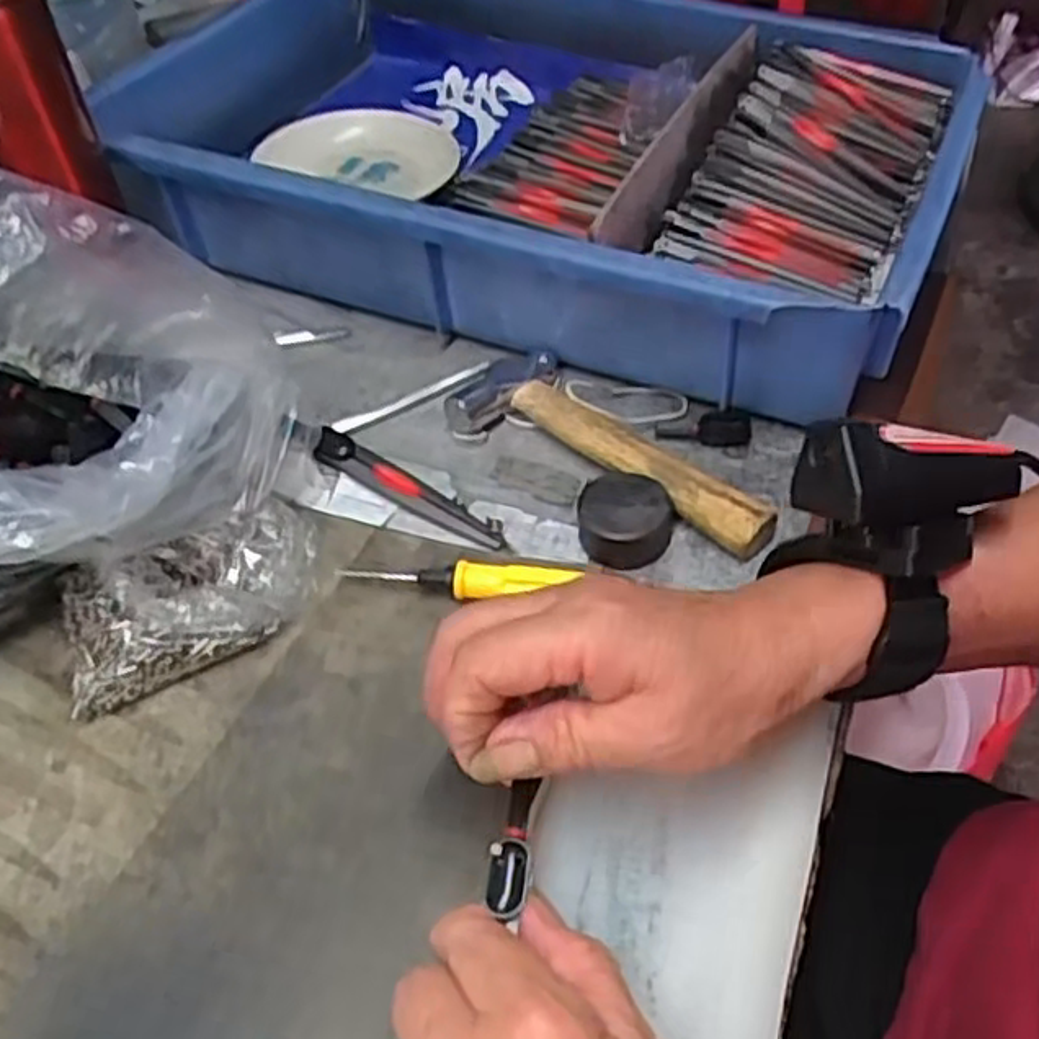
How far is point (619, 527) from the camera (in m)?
0.419
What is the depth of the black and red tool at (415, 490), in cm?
45.3
